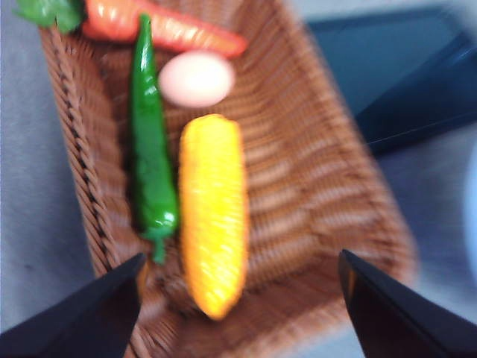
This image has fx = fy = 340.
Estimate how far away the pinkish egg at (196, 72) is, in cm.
27.9
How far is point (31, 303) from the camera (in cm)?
23.3
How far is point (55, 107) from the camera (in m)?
0.287
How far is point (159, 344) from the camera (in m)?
0.186
